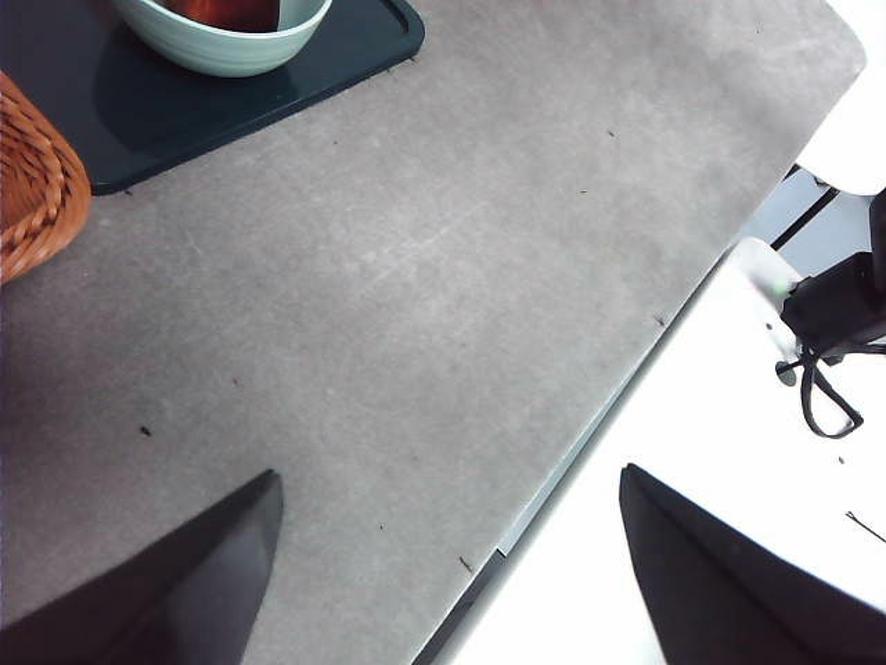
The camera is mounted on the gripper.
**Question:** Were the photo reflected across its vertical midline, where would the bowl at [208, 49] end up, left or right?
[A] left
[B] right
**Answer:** [B]

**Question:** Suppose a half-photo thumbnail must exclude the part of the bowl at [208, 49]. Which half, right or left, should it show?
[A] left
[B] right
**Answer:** [B]

